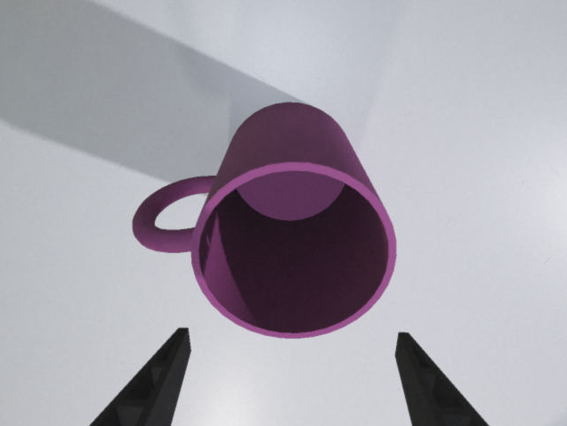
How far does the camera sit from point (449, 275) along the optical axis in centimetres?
28.5

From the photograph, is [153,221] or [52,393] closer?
[153,221]

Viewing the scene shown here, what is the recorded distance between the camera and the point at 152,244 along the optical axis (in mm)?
167

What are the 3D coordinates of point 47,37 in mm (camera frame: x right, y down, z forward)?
(-127, -94, 218)

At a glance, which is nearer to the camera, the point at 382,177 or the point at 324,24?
the point at 324,24

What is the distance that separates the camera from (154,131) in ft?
0.788

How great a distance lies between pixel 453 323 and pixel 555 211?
106mm

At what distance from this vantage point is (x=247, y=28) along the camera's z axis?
0.216 metres

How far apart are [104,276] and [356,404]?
22.8cm

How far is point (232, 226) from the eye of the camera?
0.215 meters

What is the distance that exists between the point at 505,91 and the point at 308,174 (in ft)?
0.398

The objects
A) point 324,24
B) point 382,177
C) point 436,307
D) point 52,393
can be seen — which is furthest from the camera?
point 52,393

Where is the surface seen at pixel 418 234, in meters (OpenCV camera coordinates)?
(0.091, 0.015, 0.271)

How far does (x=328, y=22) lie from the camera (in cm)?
21.5

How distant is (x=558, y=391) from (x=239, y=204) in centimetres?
31.0

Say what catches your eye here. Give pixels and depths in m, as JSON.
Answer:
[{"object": "mug", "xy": [283, 227], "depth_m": 0.252}]

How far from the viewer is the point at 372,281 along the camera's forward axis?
165 millimetres

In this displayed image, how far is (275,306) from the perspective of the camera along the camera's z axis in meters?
0.182
